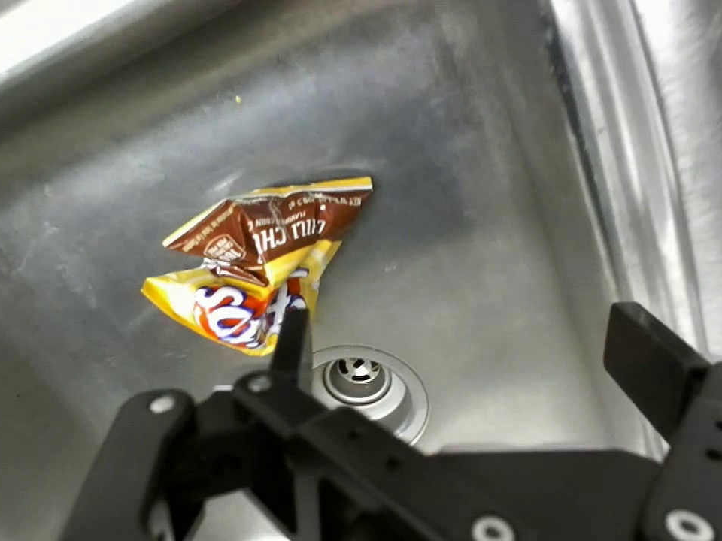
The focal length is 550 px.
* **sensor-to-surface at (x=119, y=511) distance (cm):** 8
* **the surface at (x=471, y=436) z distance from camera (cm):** 43
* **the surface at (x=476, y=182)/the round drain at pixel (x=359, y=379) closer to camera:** surface at (x=476, y=182)
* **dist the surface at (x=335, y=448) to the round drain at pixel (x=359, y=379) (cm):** 35
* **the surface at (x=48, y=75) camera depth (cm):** 21
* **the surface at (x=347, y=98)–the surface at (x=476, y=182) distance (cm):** 9
